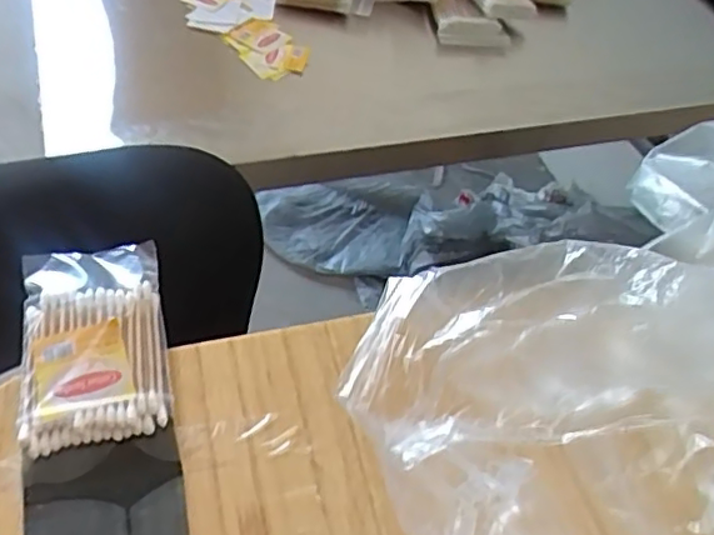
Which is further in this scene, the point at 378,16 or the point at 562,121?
the point at 378,16

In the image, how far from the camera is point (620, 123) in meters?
0.622

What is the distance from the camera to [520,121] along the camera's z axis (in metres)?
0.584

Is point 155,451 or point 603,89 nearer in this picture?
point 155,451

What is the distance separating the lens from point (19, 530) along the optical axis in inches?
10.57

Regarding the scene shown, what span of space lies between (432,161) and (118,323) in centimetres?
33.5

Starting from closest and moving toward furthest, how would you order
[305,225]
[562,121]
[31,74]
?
[562,121], [305,225], [31,74]

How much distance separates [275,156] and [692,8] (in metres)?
0.536

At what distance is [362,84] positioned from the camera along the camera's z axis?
23.18 inches

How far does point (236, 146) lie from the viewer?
20.46 inches

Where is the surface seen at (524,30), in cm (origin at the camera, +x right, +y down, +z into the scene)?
(15.8, -22.4, 67.9)

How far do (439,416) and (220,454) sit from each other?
125 mm

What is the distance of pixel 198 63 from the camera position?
603 mm

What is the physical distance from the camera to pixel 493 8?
65.7 centimetres

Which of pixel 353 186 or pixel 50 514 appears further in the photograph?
pixel 353 186

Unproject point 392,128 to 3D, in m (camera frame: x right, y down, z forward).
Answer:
(0.027, -0.108, 0.548)

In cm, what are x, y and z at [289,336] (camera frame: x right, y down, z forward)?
(-3.3, 3.4, 34.4)

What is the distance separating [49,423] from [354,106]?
0.359 m

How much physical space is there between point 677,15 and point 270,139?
1.645ft

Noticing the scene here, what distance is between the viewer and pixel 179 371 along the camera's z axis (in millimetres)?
329

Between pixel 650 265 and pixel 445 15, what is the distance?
0.499 meters

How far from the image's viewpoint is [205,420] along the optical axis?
1.019ft

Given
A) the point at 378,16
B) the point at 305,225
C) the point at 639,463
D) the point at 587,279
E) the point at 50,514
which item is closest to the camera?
the point at 587,279
